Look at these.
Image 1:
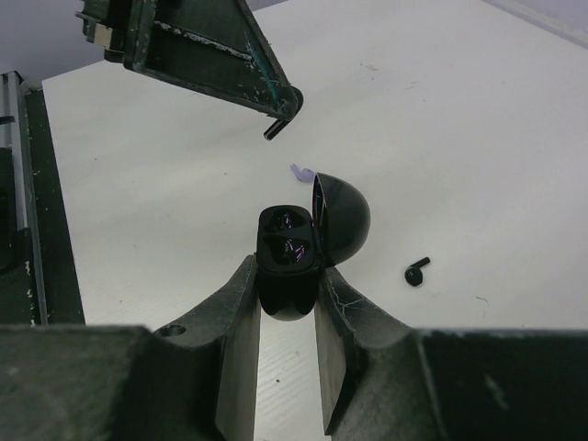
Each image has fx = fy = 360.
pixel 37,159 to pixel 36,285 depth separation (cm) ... 11.2
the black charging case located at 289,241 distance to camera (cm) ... 12.7
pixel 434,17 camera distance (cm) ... 57.3
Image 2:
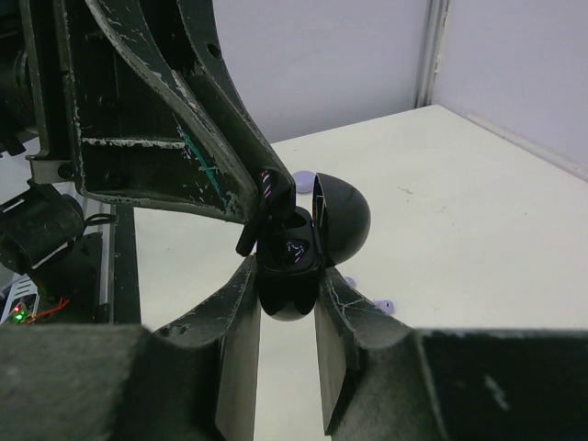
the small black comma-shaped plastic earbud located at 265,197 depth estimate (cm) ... 11.8
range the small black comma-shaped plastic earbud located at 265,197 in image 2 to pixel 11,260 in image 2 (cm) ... 39.1
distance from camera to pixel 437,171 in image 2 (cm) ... 62.6
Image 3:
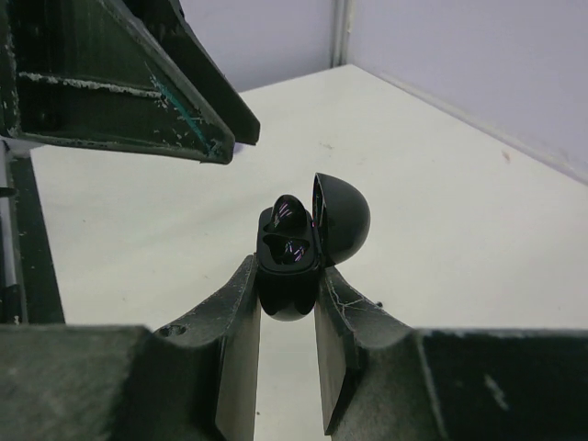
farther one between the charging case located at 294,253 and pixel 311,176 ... pixel 311,176
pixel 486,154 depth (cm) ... 59.2
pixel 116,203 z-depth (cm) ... 50.3
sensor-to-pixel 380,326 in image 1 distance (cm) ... 7.7
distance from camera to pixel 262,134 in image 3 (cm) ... 63.4
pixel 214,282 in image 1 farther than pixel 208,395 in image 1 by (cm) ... 26.9
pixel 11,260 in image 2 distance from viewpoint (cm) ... 37.5
